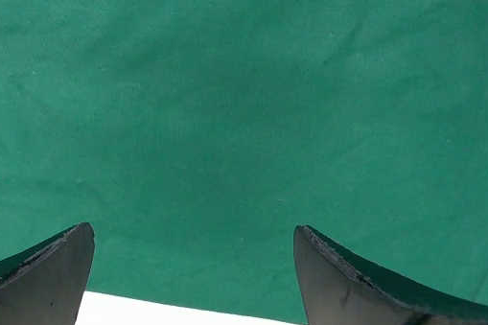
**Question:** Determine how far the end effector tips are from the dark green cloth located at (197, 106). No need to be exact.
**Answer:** 5 in from the fingertips.

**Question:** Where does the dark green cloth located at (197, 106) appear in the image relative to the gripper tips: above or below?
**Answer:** The dark green cloth located at (197, 106) appears above the gripper tips in the image.

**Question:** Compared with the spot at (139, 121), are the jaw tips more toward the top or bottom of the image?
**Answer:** The jaw tips are nearer the bottom of the image than the spot at (139, 121).

